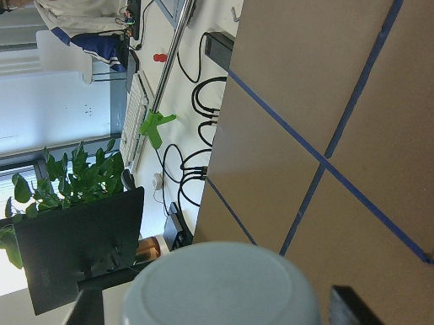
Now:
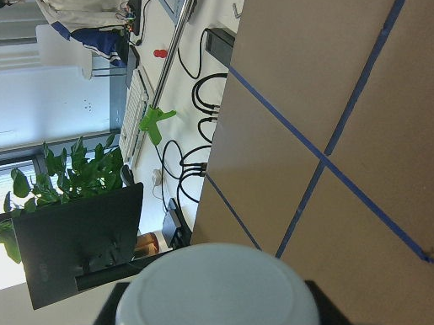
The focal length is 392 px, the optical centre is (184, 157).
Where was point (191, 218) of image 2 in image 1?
[192, 222]
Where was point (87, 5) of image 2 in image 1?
[86, 10]
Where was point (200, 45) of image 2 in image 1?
[200, 49]
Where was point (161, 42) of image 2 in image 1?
[160, 46]
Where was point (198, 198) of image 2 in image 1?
[199, 201]
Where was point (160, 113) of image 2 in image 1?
[160, 117]
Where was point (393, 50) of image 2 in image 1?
[391, 53]
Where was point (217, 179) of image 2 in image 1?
[218, 182]
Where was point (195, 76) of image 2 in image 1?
[194, 80]
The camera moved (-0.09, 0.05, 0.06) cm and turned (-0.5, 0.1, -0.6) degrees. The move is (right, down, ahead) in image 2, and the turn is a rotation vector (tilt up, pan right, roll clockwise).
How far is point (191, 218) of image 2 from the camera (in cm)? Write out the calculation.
Same point in image 1: (192, 222)
Lens distortion: small
Corrected for the turn = (192, 222) rotated by (0.5, -0.1, 0.6) degrees = (191, 219)
Shift in y = 219 - 218 = 1 px, too small to triangulate
Estimated depth ~ 104.9 cm
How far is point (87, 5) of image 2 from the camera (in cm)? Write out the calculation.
Same point in image 1: (86, 10)
Lens distortion: small
Corrected for the turn = (86, 10) rotated by (0.5, -0.1, 0.6) degrees = (87, 5)
Shift in x = 87 - 87 = 0 px, too small to triangulate
Estimated depth ~ 148.4 cm
